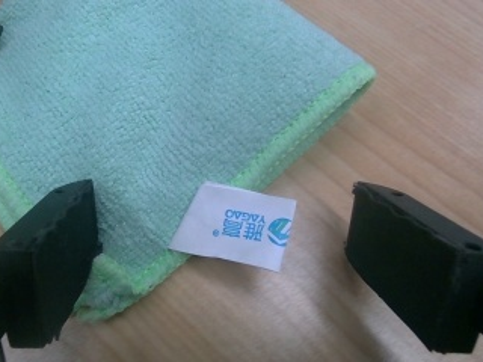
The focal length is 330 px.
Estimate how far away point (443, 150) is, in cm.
11.7
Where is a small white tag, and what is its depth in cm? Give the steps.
Pixel: (236, 225)
Endpoints: (187, 215), (289, 236)
Size in pixels = √((289 - 187)² + (236 - 215)²) = 104 px
Actual size ≈ 2.7 cm
Distance from the camera = focal length · actual size / size in pixels = 330 · 2.7 / 104 = 8.6 cm
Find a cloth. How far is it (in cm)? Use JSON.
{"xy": [148, 95], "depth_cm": 10.1}
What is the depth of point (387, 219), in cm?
7.4
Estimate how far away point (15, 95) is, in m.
0.116
